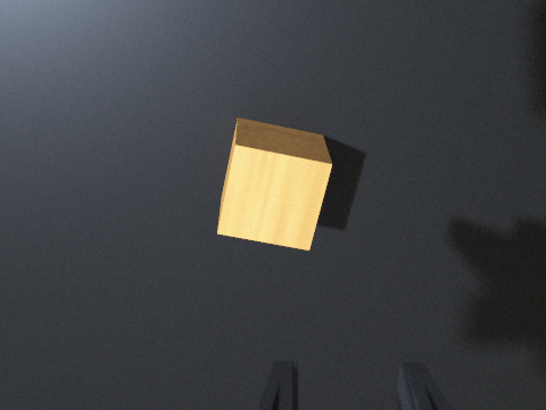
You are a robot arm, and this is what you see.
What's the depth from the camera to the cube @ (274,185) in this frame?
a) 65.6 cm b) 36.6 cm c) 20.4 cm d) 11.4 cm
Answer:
c
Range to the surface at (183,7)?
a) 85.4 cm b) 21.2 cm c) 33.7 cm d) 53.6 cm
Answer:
b
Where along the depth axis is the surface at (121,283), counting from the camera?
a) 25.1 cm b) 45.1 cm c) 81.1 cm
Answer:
a
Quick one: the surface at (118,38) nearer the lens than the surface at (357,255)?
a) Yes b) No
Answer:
a
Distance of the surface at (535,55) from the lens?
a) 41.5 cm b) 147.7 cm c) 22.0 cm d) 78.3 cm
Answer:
c
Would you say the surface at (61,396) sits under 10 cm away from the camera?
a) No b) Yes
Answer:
a
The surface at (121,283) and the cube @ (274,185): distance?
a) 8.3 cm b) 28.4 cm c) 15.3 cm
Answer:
a
